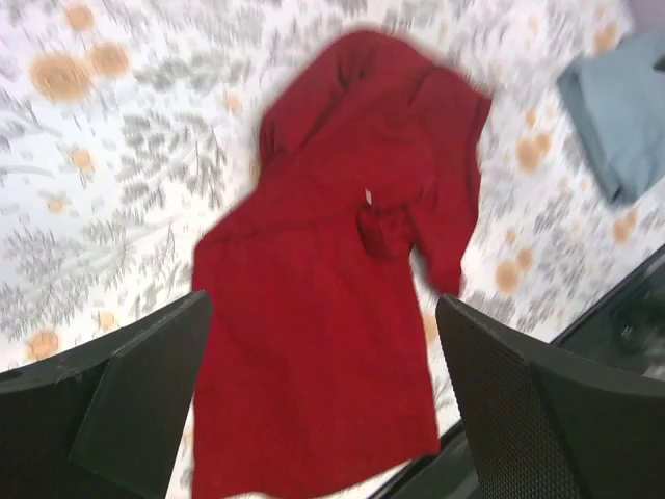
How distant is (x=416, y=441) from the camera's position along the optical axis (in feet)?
1.394

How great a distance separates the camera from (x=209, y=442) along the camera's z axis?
344 millimetres

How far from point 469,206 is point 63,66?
0.425 meters

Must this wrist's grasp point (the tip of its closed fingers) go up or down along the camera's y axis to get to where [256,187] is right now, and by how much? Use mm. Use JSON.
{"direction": "up", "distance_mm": 79}

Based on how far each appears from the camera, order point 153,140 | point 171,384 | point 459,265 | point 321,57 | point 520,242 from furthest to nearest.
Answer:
point 520,242 → point 459,265 → point 321,57 → point 153,140 → point 171,384

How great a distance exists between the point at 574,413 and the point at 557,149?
2.011 ft

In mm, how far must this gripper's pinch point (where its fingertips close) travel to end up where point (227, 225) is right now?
235

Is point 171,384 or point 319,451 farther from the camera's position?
point 319,451

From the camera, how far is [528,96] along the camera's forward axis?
1.833ft

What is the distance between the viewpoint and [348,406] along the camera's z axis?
397 mm

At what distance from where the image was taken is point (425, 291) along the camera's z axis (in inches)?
17.96

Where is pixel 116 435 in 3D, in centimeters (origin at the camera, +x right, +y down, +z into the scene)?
(-4.4, 3.8, 8.5)

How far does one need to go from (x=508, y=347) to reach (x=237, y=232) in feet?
0.995

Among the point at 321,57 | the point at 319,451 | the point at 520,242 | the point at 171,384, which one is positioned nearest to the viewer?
the point at 171,384

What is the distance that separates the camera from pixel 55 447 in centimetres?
6.6

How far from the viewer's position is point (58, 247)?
0.311 meters

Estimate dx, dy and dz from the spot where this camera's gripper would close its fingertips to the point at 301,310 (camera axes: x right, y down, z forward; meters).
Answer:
(-0.020, 0.036, 0.236)

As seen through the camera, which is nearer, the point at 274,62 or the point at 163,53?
the point at 163,53

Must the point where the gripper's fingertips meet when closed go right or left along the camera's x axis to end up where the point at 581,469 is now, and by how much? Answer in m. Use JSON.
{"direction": "right", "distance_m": 0.043}

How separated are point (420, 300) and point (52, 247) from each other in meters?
0.350

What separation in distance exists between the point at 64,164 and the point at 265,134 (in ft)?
0.553

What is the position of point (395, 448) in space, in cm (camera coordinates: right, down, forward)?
(7.3, 20.0, 41.4)

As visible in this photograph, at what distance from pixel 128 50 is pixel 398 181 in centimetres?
28.4

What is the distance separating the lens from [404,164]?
450 mm

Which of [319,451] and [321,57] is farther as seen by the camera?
[321,57]

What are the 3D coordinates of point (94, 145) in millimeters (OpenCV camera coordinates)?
(-186, -88, 327)

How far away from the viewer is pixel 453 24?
509 mm
